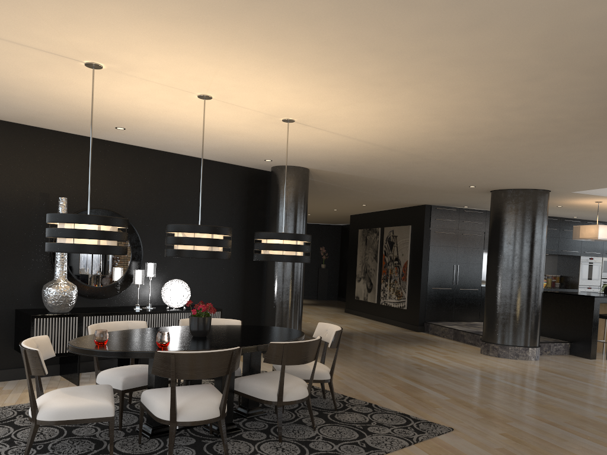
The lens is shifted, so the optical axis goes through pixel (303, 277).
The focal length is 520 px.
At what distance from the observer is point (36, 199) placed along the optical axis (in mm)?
5674

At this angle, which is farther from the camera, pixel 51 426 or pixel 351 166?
pixel 351 166

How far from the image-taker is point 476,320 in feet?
38.5

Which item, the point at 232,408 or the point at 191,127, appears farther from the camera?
the point at 191,127

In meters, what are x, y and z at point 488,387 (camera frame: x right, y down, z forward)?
(2.25, 1.34, 6.35)

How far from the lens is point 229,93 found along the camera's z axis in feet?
13.6

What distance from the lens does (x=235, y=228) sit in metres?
7.46

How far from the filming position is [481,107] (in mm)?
4199

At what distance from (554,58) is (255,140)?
3.33 meters

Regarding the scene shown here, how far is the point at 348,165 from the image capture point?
23.1ft

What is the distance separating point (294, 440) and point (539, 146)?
388 centimetres

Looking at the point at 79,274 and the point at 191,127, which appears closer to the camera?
the point at 191,127

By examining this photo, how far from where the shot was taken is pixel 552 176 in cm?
710

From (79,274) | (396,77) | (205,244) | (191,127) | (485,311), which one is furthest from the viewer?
(485,311)

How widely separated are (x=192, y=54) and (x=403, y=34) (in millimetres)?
1357

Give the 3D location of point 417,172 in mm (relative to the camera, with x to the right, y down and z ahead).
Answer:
(1580, -1470, 7285)

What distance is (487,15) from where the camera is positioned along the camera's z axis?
8.71ft

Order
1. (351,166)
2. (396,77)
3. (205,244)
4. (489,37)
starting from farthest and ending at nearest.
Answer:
(351,166)
(205,244)
(396,77)
(489,37)

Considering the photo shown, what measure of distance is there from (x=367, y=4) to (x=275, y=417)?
3406 millimetres

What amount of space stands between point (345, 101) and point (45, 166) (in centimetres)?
350

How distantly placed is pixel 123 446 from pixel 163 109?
2.90 m

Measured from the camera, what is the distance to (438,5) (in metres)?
2.58

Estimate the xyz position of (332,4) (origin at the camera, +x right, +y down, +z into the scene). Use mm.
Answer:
(147, -1370, 2623)
